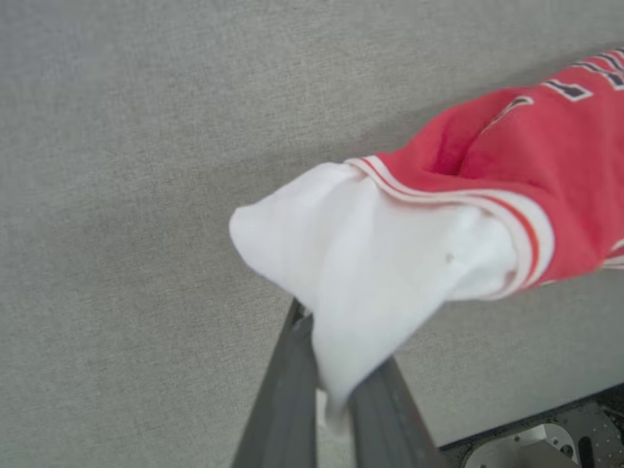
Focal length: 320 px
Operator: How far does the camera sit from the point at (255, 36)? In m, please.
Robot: about 0.204 m
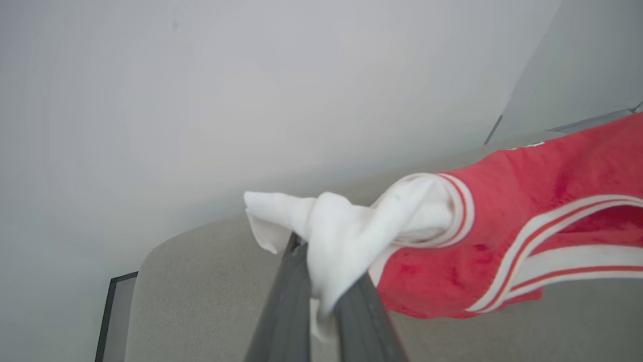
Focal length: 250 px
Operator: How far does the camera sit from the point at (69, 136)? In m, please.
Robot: about 0.385 m
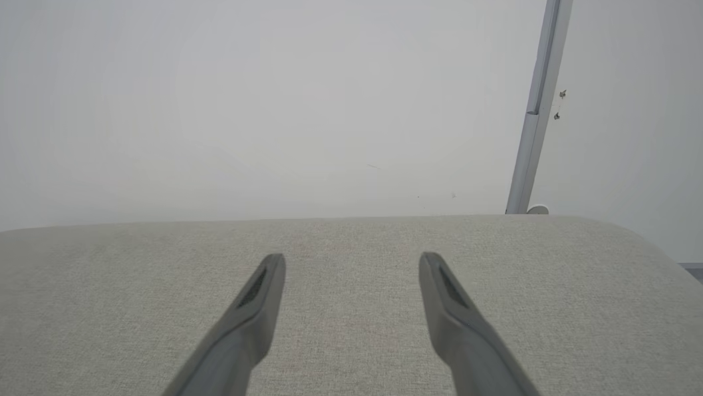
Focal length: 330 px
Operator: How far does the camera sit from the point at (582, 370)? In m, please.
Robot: about 0.253 m
